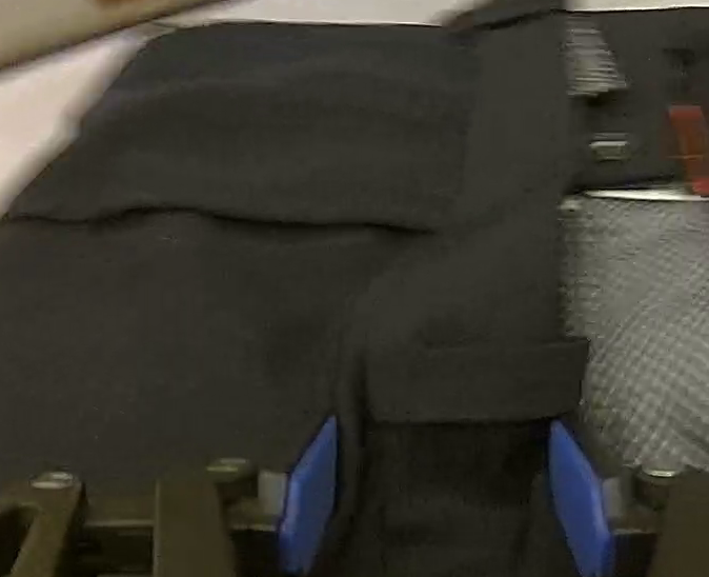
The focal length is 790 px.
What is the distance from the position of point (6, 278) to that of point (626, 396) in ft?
0.570

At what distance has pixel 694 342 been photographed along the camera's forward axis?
16.6cm

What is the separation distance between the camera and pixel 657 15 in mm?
269

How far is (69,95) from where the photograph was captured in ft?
1.219

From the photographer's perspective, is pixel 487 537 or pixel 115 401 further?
pixel 115 401

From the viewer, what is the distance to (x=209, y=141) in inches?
9.49

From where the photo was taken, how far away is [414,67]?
0.239 m

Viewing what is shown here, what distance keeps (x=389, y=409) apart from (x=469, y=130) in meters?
0.090

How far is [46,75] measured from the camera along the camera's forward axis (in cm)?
39.9

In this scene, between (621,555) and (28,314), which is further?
(28,314)

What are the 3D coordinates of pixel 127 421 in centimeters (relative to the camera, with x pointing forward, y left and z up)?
(17.3, 5.2, -3.1)

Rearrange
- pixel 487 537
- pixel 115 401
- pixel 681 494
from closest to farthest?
1. pixel 681 494
2. pixel 487 537
3. pixel 115 401

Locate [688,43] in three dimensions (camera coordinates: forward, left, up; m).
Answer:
(0.255, -0.120, 0.089)

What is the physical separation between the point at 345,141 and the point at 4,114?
250mm

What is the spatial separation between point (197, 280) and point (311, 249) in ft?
0.102

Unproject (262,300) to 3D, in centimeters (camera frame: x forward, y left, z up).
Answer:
(19.2, 2.3, -0.3)

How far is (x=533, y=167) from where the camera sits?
19.9 cm

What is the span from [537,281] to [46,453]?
0.120 m

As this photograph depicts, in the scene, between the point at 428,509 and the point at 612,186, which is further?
the point at 612,186

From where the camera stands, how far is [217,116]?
244mm

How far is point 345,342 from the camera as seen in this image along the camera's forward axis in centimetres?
17.4

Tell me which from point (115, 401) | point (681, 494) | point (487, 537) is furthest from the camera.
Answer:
point (115, 401)

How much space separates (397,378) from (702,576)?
95 millimetres
